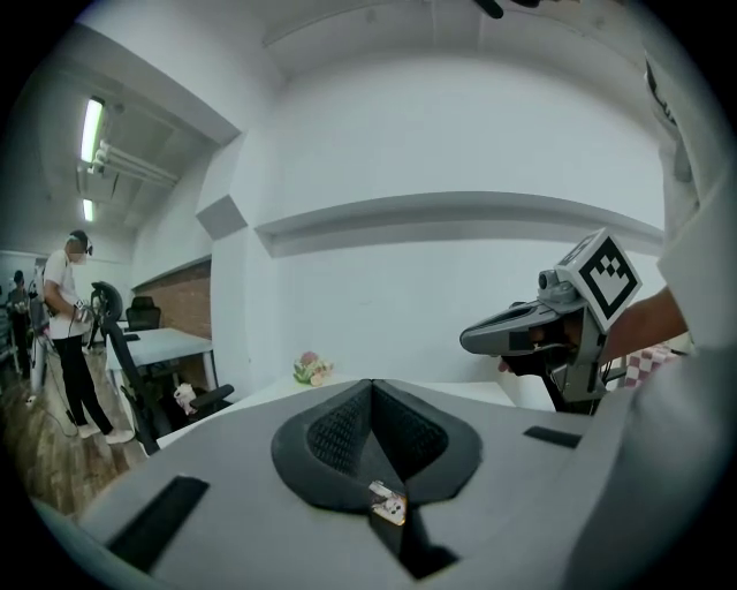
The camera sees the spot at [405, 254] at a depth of 77.4 cm.
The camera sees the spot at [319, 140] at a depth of 72.0 cm.
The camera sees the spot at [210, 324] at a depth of 114.6 cm.
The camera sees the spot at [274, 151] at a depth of 79.8 cm.
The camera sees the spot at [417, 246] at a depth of 76.1 cm.
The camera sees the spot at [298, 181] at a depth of 74.1 cm.
